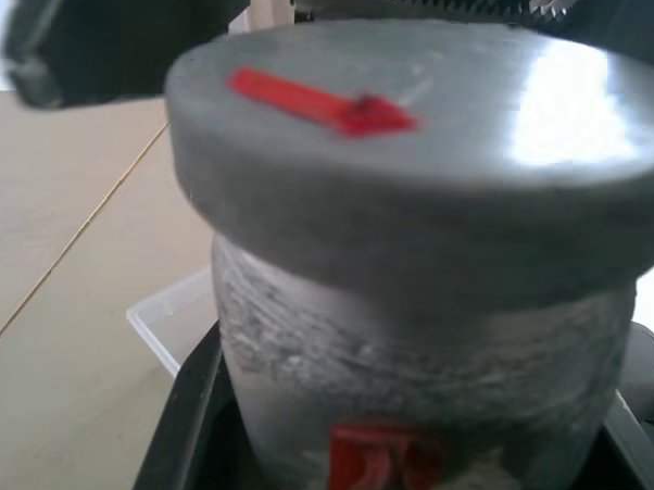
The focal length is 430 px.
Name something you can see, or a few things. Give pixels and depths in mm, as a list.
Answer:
- lid (416, 153): 47 mm

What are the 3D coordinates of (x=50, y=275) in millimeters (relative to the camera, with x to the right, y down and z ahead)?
(-222, 25, 341)

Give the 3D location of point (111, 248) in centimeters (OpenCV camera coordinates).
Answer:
(-18.5, 0.3, 36.7)

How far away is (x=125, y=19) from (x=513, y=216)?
0.216 ft

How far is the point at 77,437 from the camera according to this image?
232mm

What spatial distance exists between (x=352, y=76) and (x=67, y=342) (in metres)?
0.301

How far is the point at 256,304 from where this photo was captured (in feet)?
0.193

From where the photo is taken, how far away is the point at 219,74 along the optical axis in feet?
0.196

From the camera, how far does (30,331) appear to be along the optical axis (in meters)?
0.295

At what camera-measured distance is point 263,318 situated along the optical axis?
5.9 cm

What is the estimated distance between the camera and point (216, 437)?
0.063 meters

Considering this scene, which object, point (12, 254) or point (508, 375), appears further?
point (12, 254)

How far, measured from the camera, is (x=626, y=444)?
2.51 inches

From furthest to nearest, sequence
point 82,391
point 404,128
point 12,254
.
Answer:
point 12,254 > point 82,391 > point 404,128

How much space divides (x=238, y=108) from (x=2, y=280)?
1.254 feet

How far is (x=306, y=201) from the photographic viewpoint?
47 mm

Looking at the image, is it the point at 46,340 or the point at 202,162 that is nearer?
the point at 202,162
